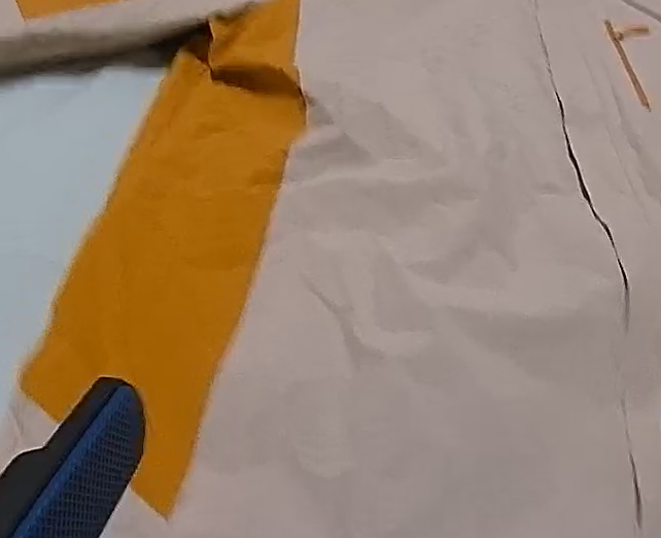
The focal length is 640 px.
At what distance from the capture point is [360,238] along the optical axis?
14.15 inches

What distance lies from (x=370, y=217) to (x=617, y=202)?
16.5 centimetres

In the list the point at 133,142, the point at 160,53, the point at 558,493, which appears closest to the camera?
the point at 558,493

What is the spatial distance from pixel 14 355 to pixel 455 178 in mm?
280

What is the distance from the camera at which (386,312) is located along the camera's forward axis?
1.081ft

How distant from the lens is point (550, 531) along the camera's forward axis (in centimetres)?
26.2

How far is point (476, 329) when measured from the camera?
1.049 ft

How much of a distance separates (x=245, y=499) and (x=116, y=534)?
0.207ft

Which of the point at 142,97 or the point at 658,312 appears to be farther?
the point at 142,97

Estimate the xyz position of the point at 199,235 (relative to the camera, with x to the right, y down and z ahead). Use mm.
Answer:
(-76, -18, 362)

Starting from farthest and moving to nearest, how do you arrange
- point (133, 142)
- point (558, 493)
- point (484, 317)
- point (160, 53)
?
1. point (160, 53)
2. point (133, 142)
3. point (484, 317)
4. point (558, 493)

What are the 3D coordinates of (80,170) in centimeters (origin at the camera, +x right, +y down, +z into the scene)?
(-17.1, -6.2, 40.4)

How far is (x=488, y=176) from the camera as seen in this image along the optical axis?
1.261 feet

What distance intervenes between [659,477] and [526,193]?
7.58 inches

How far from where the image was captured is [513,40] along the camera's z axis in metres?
0.493

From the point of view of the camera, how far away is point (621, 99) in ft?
1.491

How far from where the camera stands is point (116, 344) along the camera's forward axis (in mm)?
314

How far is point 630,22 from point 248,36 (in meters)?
0.373

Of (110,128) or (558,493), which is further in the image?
(110,128)

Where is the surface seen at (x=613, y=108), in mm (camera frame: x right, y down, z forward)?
(219, -122, 446)

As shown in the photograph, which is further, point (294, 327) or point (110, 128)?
point (110, 128)

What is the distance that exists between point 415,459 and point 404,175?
17.5 cm

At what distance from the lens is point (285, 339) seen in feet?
1.064
